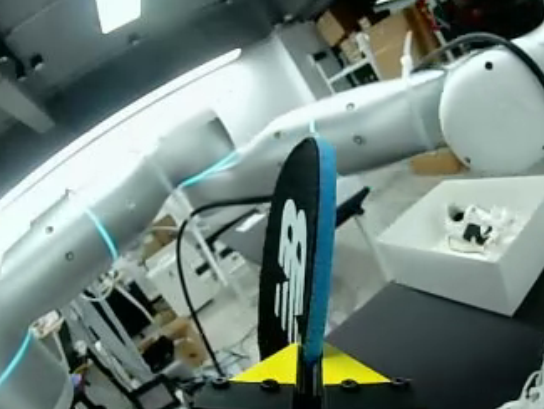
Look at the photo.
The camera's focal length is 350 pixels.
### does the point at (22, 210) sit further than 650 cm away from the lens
No.

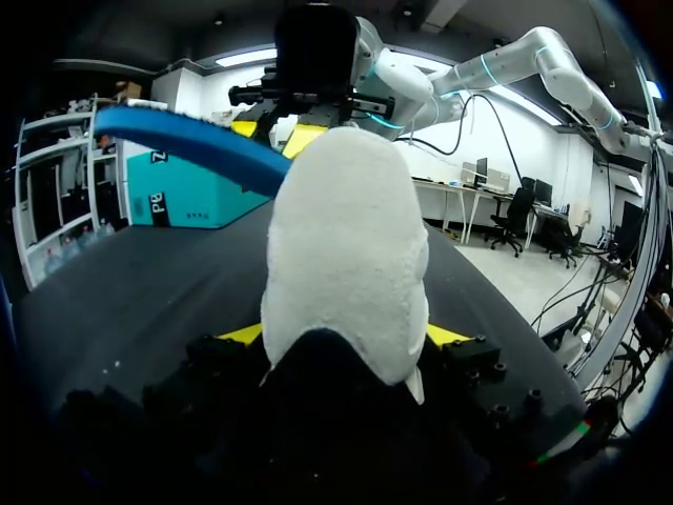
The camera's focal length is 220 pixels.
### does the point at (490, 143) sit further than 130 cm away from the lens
Yes.

